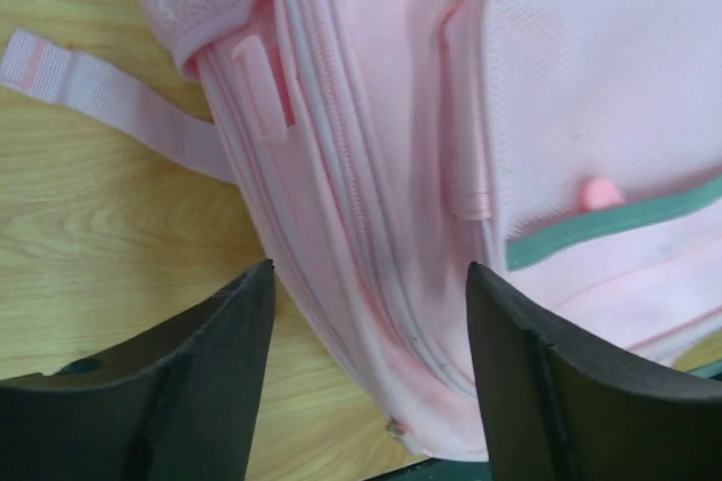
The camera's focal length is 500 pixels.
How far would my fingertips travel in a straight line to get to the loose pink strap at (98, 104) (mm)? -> That's about 163 mm.
